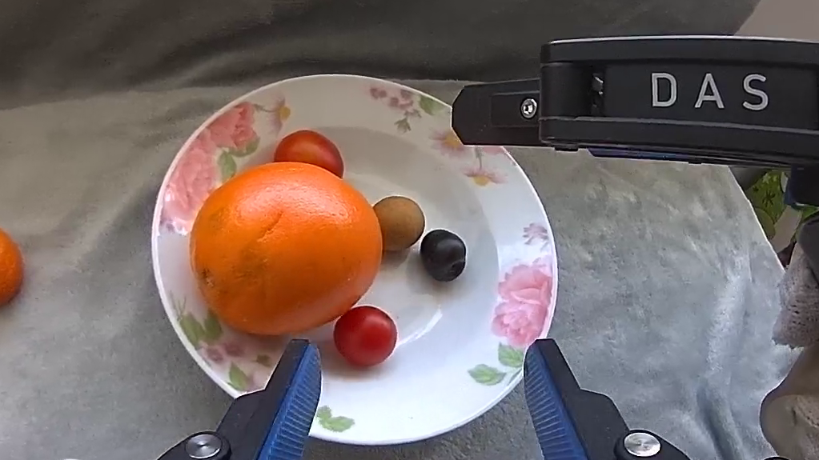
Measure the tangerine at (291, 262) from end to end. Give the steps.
Actual span: about 6.0 cm
Edges: (257, 166), (315, 327)
Apparent span = sqrt((315 - 257)^2 + (327 - 166)^2) = 171 px
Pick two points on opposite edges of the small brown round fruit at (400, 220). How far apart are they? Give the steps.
Actual span: about 2.4 cm
Edges: (394, 196), (407, 248)
Apparent span = sqrt((407 - 394)^2 + (248 - 196)^2) = 54 px
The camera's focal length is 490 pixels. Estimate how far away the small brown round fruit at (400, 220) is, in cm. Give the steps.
Distance = focal length * actual span / apparent span = 490 * 2.4 / 54 = 21.8 cm
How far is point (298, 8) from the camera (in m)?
0.262
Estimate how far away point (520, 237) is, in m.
0.236
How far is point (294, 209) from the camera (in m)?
0.158
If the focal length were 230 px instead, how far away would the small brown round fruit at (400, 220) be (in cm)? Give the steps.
Distance = focal length * actual span / apparent span = 230 * 2.4 / 54 = 10.2 cm
